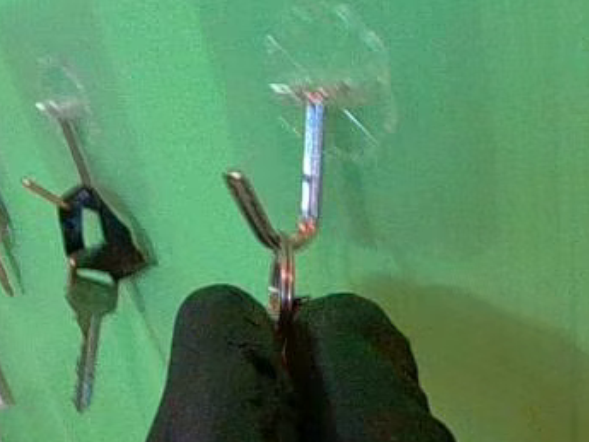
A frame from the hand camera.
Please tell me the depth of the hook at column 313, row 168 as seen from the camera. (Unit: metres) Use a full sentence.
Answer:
The camera is separated from the hook at column 313, row 168 by 0.110 metres.
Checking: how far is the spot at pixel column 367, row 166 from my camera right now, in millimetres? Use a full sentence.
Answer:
Relative to the camera, the spot at pixel column 367, row 166 sits at a depth of 109 millimetres.
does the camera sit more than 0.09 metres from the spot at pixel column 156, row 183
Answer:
yes
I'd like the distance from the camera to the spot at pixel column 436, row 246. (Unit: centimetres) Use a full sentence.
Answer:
In this image, the depth of the spot at pixel column 436, row 246 is roughly 10.7 centimetres.
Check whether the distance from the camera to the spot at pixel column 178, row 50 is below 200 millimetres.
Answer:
yes
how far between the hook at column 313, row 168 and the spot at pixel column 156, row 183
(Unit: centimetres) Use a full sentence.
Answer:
The 3D distance between the hook at column 313, row 168 and the spot at pixel column 156, row 183 comes to 5.6 centimetres.
